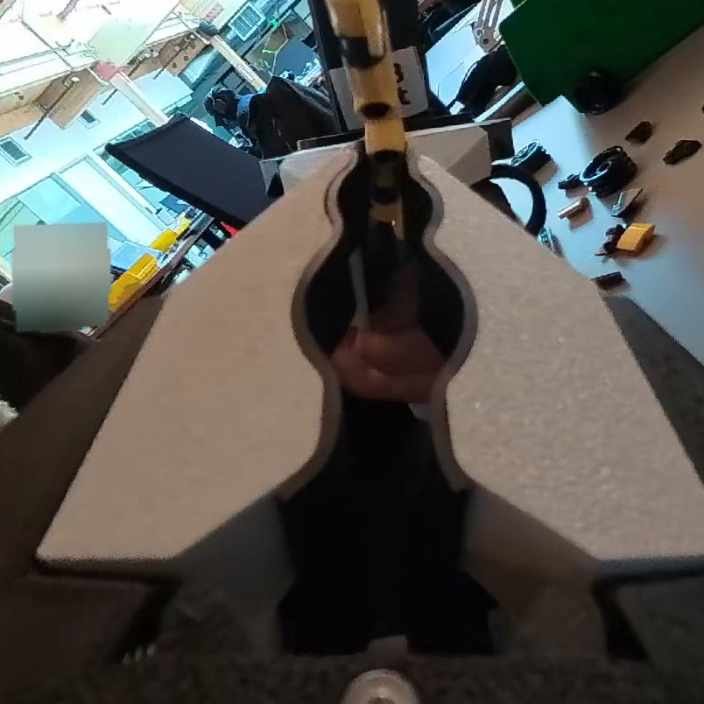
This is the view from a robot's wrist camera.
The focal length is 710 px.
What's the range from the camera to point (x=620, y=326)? Roughly 3.5 inches.
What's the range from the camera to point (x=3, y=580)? Roughly 2.7 inches.
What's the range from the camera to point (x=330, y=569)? Roughly 12.5 inches.
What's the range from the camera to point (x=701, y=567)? Roughly 2.6 inches.
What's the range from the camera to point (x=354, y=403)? Roughly 13.8 inches.
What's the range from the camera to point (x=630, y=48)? Roughly 19.3 inches.
